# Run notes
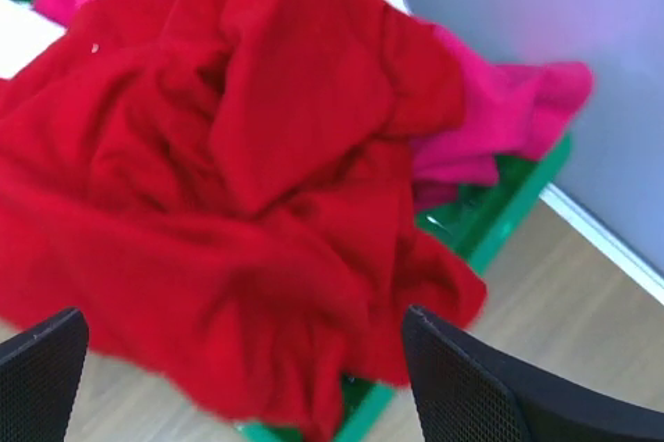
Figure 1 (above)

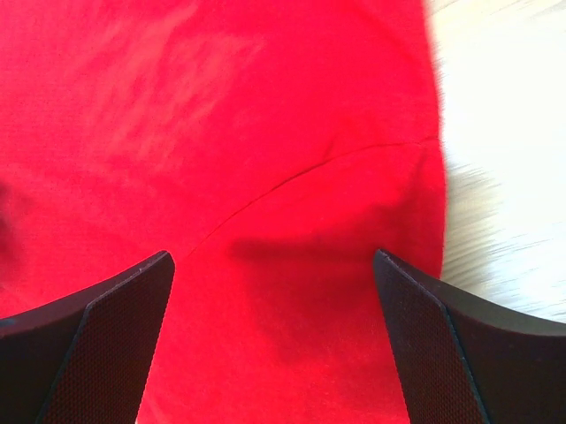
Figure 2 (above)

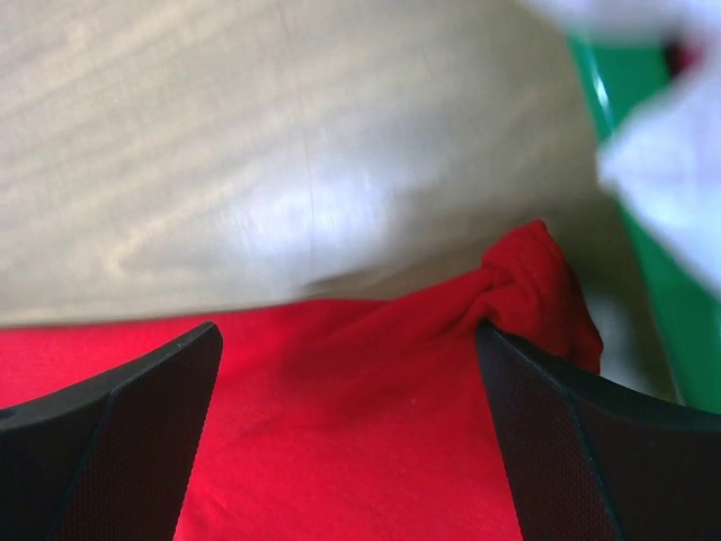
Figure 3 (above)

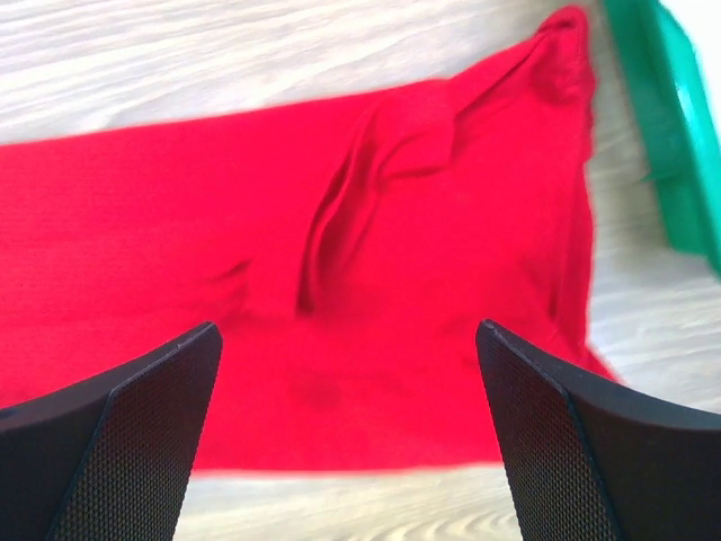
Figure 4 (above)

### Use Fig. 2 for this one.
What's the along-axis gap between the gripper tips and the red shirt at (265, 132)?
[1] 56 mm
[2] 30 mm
1

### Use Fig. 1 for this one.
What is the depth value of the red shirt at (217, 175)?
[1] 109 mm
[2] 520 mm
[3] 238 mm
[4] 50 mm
3

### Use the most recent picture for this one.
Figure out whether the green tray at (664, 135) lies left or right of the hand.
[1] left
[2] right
2

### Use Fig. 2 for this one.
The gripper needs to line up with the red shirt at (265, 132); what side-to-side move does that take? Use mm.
3 mm to the left

